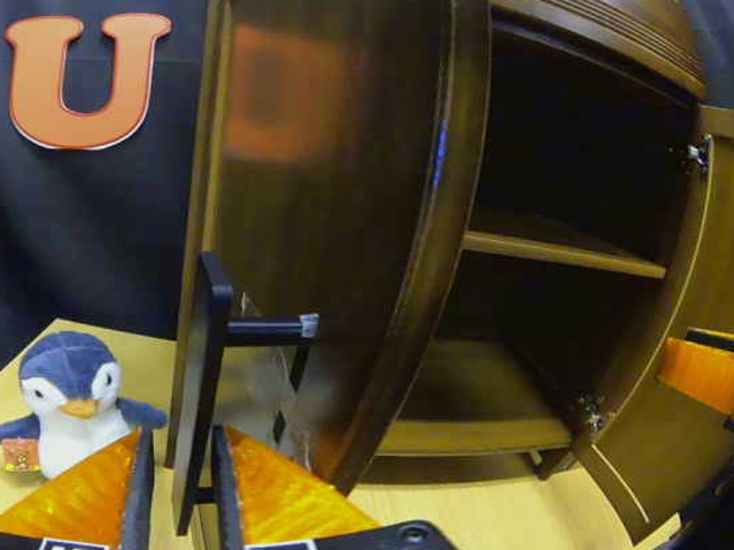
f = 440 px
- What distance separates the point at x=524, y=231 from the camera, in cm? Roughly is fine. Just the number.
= 43
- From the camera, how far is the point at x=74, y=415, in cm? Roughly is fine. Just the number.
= 30
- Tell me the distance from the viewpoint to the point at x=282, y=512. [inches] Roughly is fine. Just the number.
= 3
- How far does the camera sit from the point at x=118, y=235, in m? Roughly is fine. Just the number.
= 0.67
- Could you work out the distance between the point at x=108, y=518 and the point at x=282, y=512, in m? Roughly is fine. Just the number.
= 0.04
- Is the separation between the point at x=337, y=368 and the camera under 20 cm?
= yes
